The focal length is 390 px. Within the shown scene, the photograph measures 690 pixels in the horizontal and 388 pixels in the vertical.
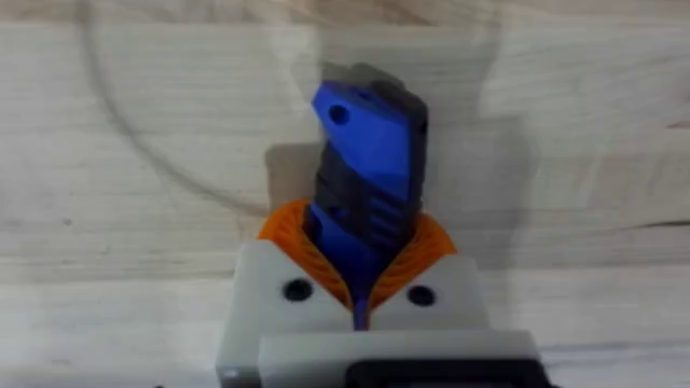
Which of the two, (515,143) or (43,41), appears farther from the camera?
(515,143)

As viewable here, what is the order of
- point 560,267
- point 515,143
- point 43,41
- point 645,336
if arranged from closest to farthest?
1. point 43,41
2. point 515,143
3. point 560,267
4. point 645,336

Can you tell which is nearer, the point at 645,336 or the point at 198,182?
the point at 198,182

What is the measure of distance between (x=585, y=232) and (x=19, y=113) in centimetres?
27.9

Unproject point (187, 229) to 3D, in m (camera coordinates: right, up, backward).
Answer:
(-0.082, -0.021, -0.200)

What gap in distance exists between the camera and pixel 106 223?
0.639 feet

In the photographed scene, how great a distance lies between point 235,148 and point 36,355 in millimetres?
205

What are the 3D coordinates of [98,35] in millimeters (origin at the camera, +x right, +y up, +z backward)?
(-94, 57, -147)

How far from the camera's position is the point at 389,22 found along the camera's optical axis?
151 millimetres

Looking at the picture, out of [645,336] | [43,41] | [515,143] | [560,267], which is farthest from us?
[645,336]

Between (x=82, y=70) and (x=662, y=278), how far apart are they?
330 millimetres

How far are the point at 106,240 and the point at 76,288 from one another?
0.043 metres

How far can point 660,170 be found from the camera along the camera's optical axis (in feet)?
0.655

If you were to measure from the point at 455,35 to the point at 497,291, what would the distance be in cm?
16.0

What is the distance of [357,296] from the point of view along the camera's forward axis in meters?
0.175

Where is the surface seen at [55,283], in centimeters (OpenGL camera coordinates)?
(-16.1, -5.3, -21.6)

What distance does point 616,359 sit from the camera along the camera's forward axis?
0.296 metres

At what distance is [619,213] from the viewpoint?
21.4 centimetres

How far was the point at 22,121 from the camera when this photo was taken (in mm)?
163

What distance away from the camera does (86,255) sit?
206mm

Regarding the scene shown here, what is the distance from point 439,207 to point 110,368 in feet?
0.787

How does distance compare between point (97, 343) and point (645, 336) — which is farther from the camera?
point (645, 336)

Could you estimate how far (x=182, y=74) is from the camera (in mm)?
157
